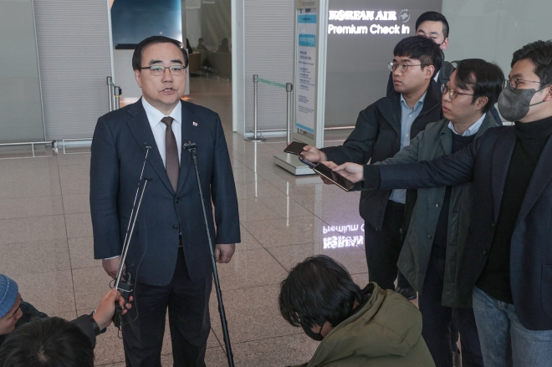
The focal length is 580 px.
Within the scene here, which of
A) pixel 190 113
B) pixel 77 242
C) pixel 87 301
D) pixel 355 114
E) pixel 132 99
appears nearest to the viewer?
pixel 190 113

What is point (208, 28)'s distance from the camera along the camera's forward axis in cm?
2009

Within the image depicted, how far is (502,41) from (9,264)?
23.9ft

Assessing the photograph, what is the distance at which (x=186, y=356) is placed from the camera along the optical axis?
2.88 meters

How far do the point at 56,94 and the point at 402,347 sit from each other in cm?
836

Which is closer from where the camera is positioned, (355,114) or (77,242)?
(77,242)

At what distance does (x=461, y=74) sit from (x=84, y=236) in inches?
149

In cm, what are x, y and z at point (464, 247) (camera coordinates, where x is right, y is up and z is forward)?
(77, -26, 234)

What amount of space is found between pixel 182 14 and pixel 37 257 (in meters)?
18.5

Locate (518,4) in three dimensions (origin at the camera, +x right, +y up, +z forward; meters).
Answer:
(3.50, 2.59, 8.34)

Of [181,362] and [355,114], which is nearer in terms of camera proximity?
[181,362]

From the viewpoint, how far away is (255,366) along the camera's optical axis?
126 inches

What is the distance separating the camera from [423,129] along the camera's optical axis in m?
3.00

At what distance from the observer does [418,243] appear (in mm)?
2646

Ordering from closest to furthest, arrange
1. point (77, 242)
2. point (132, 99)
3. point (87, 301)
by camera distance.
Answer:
point (87, 301) → point (77, 242) → point (132, 99)

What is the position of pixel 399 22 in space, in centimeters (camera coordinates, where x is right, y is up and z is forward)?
(208, 271, 973)

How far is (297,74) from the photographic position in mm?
7660

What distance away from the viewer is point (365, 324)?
1629 millimetres

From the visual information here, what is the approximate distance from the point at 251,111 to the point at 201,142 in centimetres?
732

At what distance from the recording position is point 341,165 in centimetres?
268

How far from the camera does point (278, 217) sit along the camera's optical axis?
569 cm

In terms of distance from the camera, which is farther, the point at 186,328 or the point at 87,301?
the point at 87,301

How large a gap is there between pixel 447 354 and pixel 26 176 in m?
5.95
